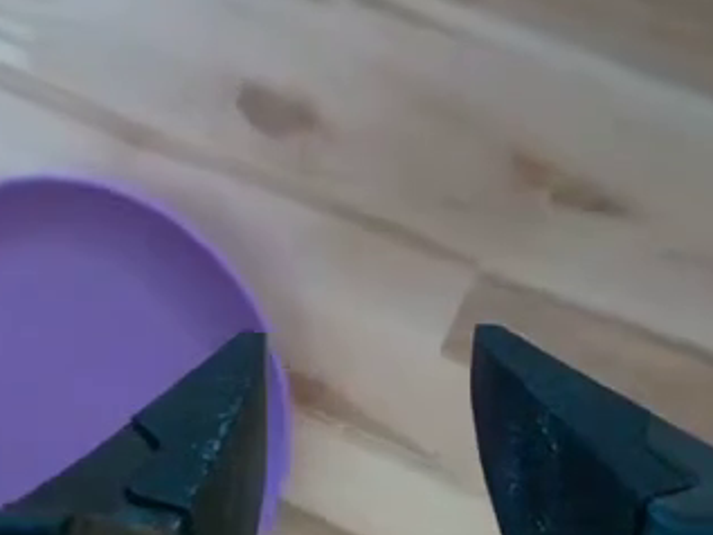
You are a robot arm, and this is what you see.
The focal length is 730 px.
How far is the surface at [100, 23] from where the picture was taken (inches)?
11.6
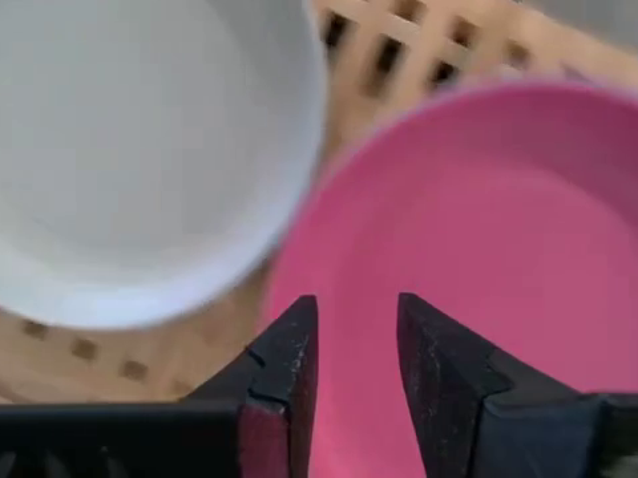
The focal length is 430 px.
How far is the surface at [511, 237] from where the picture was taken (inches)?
7.1
